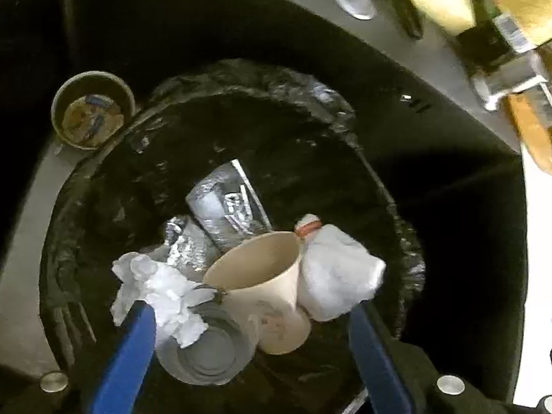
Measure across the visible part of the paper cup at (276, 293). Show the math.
Actual size ≈ 9.2 cm
Edge pixels: (239, 245), (308, 334)
Size in pixels = √((308 - 239)² + (334 - 245)²) = 113 px
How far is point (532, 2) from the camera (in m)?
0.210
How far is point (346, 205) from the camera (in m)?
0.304
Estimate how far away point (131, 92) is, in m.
0.330
